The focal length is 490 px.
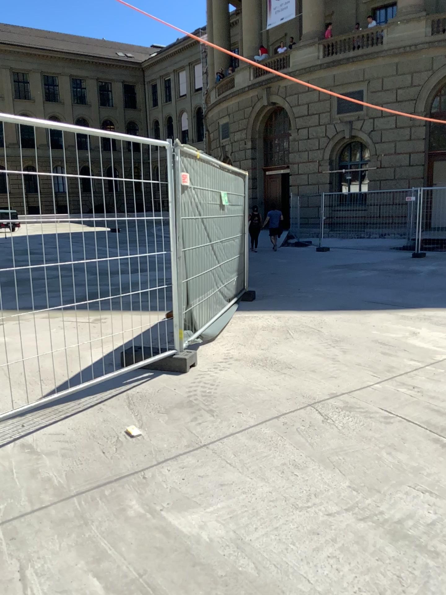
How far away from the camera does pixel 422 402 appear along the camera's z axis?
3.64 meters

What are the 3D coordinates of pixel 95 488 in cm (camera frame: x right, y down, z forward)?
(-67, 101, 259)

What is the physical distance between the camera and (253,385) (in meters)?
4.00

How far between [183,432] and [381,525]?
1380 millimetres

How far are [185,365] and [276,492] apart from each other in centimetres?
210

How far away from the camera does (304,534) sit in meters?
2.20

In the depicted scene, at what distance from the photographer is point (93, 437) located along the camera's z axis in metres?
3.15

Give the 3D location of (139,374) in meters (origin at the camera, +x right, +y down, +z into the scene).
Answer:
(-0.73, 0.67, 4.25)

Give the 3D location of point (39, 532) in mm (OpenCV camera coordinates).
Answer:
(-841, 1078, 2250)

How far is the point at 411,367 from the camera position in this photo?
440 centimetres

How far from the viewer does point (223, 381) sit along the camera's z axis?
4.12 metres

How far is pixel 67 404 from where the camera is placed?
3695mm

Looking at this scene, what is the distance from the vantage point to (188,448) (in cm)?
299

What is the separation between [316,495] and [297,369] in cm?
193

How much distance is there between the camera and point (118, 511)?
7.84 feet

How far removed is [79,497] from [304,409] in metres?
1.67

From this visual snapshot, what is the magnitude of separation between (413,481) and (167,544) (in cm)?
132
